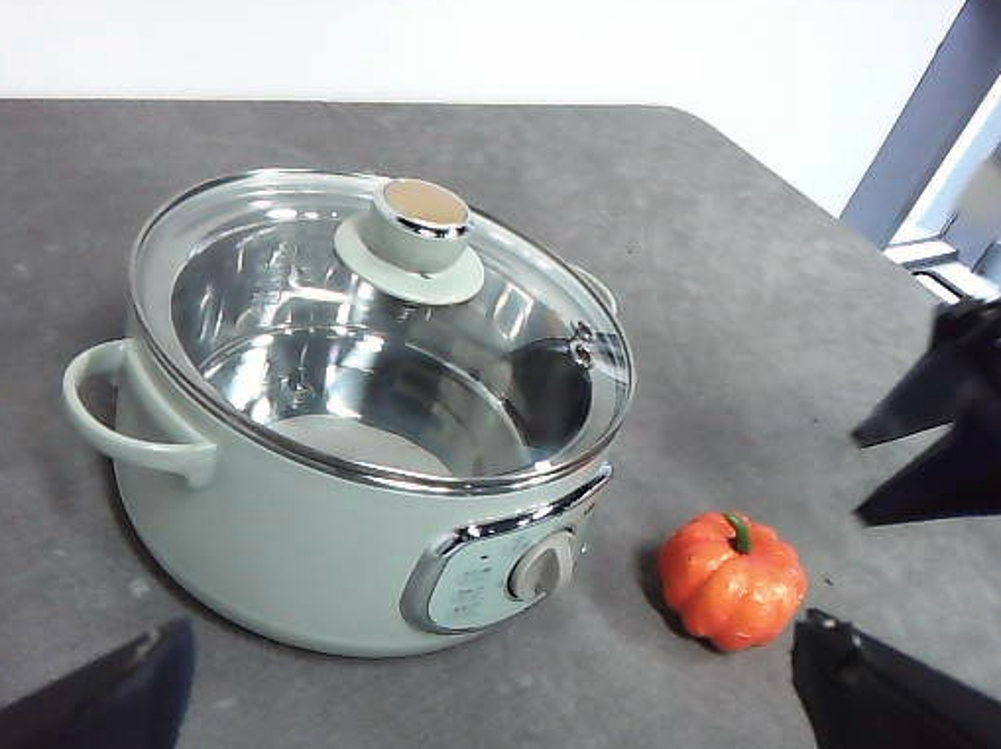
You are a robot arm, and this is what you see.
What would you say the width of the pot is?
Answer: 22.3 centimeters
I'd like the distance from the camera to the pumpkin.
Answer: 49.4 centimeters
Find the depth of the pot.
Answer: 36.2 centimeters
